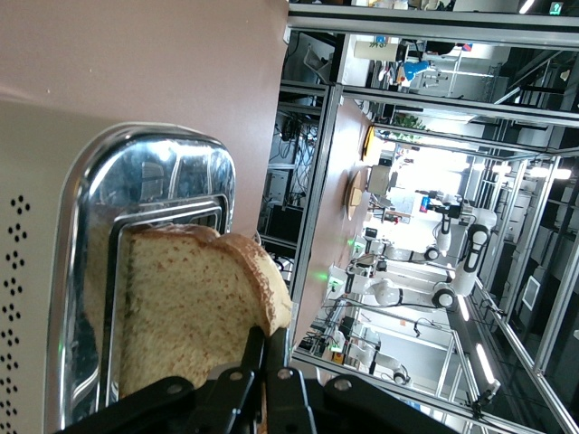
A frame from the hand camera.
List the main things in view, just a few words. Bread, toaster, black gripper, robot arms, metal frames, table
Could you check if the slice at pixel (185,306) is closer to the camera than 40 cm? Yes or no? yes
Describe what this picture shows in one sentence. A black gripper is at a slice of bread sticking out of a toaster, with white robot arms and metal framing in a lab behind it.
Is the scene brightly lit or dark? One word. Bright
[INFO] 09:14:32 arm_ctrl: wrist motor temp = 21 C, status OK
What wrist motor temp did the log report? The log reported a wrist motor temp of 21 C.
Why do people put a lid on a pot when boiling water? A lid traps heat and steam, so the water boils faster.
